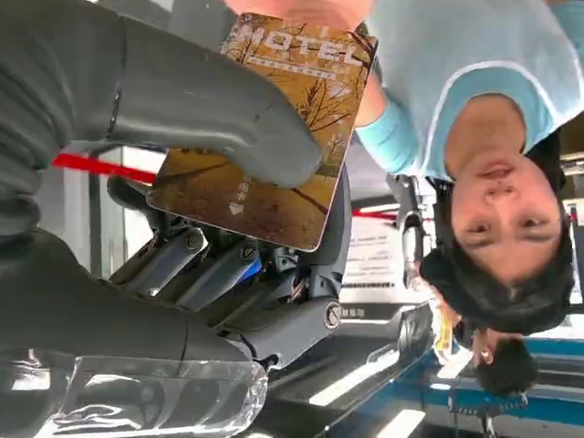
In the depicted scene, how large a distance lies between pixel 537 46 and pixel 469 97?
0.128 m

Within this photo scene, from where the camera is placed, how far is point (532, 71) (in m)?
0.616

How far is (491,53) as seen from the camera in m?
0.624

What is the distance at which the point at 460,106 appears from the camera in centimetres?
65.3

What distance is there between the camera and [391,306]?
4.911 metres

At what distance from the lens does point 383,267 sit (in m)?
5.064

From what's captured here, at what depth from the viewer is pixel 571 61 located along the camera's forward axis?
0.611 m

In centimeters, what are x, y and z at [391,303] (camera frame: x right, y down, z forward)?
(125.2, 106.6, 492.1)

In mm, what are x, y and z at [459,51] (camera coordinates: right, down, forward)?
(277, -278, 639)

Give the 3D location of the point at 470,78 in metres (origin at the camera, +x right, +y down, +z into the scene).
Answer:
(0.295, -0.232, 0.638)

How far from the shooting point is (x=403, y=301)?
486.9cm

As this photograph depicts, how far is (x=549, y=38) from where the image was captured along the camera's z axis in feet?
2.004

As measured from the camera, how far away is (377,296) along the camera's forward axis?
499.0cm

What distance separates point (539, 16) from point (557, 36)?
0.140 feet

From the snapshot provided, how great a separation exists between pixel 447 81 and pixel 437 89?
20mm

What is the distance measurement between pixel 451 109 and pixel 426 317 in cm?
347.5
